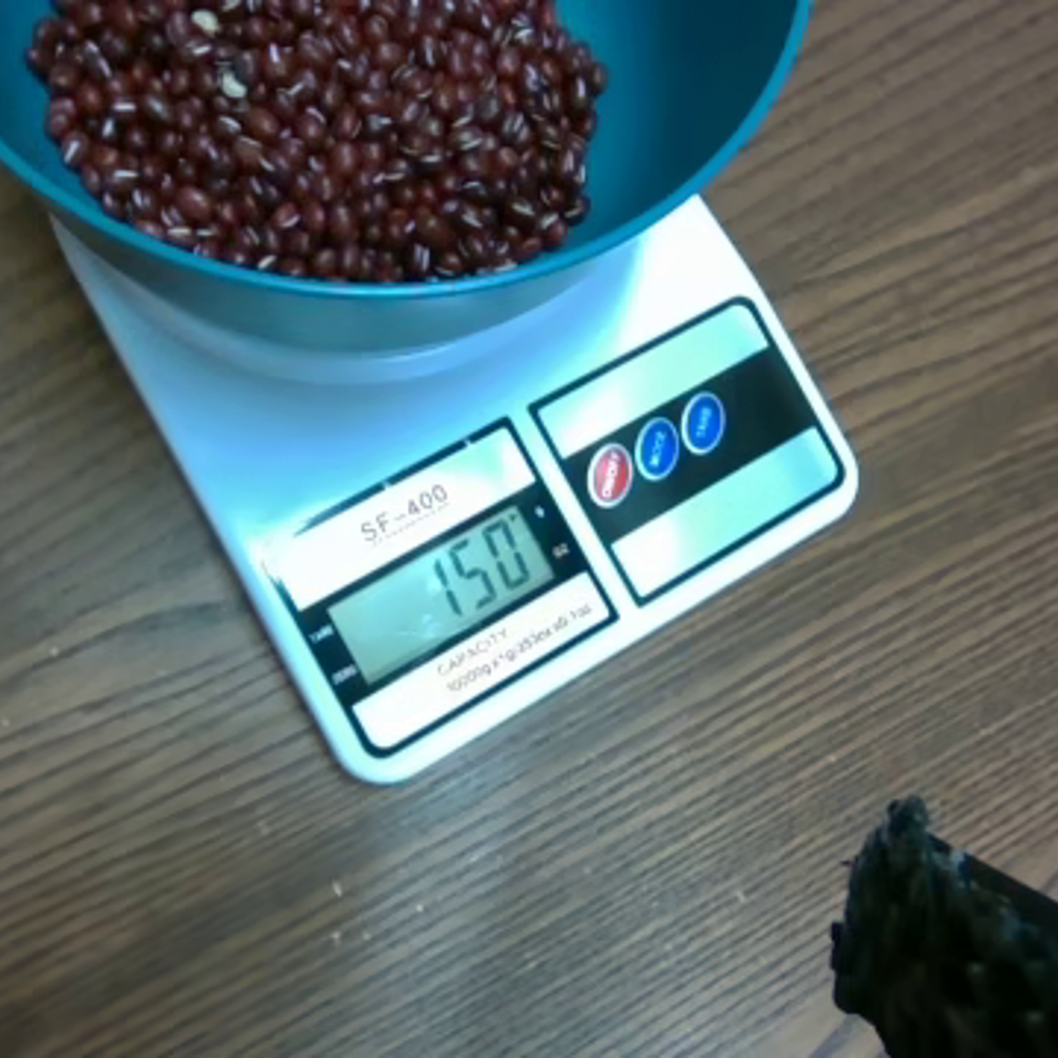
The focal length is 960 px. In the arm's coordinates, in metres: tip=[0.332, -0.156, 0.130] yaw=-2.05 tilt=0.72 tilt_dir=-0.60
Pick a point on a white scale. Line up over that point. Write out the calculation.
White scale: at (489, 498)
Where the gripper would land: (348, 823)
Error right in the picture ~ 0.031 m
Error up in the picture ~ 0.075 m
Picture right, in the arm's axes = (cos(yaw), sin(yaw)) = (cos(-2.05), sin(-2.05)) = (-0.461, -0.887)
Picture up, in the arm's axes = (-sin(yaw), cos(yaw)) = (0.887, -0.461)
Move = error right * picture right + error up * picture up = 0.031 * (-0.461, -0.887) + 0.075 * (0.887, -0.461) = (0.052, -0.062) m
Target = tip + move = (0.332, -0.156) + (0.052, -0.062) = (0.384, -0.218) m
Length of the move = sqrt(0.052**2 + (-0.062)**2) = 0.081 m
Lined up to begin with (within 0.02 m)? 0.081 >= 0.02, so no
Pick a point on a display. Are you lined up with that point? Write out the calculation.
Display: at (439, 598)
Where the gripper would land: (348, 823)
Error right in the picture ~ 0.020 m
Error up in the picture ~ 0.051 m
Picture right, in the arm's axes = (cos(yaw), sin(yaw)) = (cos(-2.05), sin(-2.05)) = (-0.461, -0.887)
Picture up, in the arm's axes = (-sin(yaw), cos(yaw)) = (0.887, -0.461)
Move = error right * picture right + error up * picture up = 0.020 * (-0.461, -0.887) + 0.051 * (0.887, -0.461) = (0.036, -0.041) m
Target = tip + move = (0.332, -0.156) + (0.036, -0.041) = (0.368, -0.197) m
Length of the move = sqrt(0.036**2 + (-0.041)**2) = 0.055 m
Lined up (within 0.02 m)? 0.055 >= 0.02, so no
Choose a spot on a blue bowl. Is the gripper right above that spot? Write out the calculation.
Blue bowl: at (697, 54)
Where the gripper would land: (348, 823)
Error right in the picture ~ 0.068 m
Error up in the picture ~ 0.159 m
Picture right, in the arm's axes = (cos(yaw), sin(yaw)) = (cos(-2.05), sin(-2.05)) = (-0.461, -0.887)
Picture up, in the arm's axes = (-sin(yaw), cos(yaw)) = (0.887, -0.461)
Move = error right * picture right + error up * picture up = 0.068 * (-0.461, -0.887) + 0.159 * (0.887, -0.461) = (0.110, -0.134) m
Target = tip + move = (0.332, -0.156) + (0.110, -0.134) = (0.442, -0.290) m
Length of the move = sqrt(0.110**2 + (-0.134)**2) = 0.173 m
Lined up (within 0.02 m)? 0.173 >= 0.02, so no
